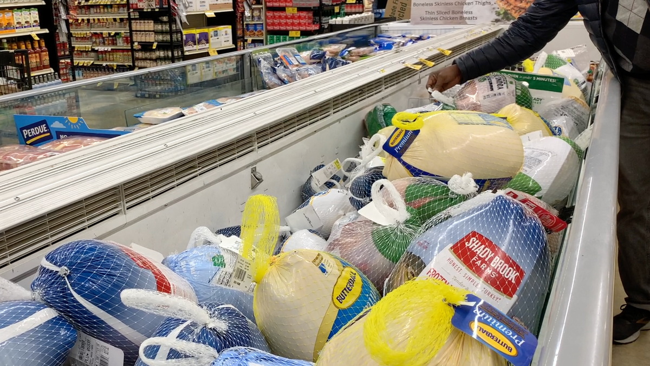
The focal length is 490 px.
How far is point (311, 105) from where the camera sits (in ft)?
6.49

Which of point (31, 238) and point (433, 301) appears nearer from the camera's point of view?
point (433, 301)

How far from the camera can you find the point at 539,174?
1611 mm

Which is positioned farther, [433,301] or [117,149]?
[117,149]

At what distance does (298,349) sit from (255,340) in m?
0.10

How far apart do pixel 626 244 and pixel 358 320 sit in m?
1.92

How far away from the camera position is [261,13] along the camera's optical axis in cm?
905

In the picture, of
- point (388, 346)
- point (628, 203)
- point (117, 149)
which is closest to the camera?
point (388, 346)

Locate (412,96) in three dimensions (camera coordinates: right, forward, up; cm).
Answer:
(58, 324, 58)

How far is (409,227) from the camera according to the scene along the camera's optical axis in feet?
4.21

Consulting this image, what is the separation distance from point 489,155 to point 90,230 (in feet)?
3.58

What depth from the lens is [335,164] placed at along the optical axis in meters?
2.18

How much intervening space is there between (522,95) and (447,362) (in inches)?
90.0

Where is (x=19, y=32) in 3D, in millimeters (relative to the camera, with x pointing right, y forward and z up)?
(-3428, 5477, 1685)

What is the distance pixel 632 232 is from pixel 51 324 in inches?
89.4

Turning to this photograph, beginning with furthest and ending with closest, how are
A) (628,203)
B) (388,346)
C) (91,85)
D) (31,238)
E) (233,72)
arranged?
(233,72)
(91,85)
(628,203)
(31,238)
(388,346)

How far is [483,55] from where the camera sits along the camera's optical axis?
2541 mm

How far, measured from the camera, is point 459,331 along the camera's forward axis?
708 millimetres

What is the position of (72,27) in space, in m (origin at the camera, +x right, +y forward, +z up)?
(-4.41, 8.51, 2.70)

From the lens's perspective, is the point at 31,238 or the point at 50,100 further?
the point at 50,100

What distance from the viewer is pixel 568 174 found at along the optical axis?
164 centimetres

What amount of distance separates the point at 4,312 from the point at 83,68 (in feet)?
29.7

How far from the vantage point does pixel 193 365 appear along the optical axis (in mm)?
811
